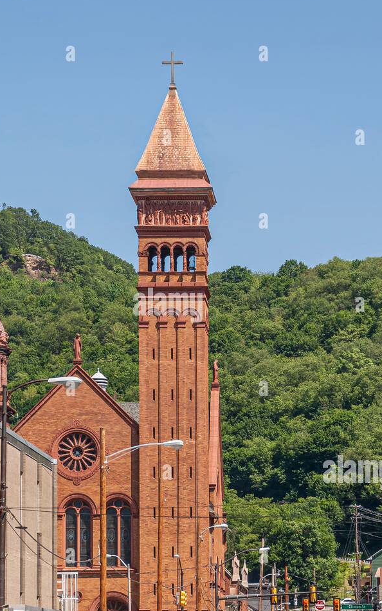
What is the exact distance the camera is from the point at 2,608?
34083 millimetres

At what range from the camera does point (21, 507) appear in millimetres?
56599

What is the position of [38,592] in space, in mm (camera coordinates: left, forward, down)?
(6712, 60293, 12608)

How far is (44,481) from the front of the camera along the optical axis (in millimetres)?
62239

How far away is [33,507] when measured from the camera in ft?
194

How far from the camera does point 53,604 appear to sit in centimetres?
6393

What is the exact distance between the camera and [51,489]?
63855 mm

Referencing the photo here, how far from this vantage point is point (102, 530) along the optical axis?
65845 millimetres

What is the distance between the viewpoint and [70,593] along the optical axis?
260ft

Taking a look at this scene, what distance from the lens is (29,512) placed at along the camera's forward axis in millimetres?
58248
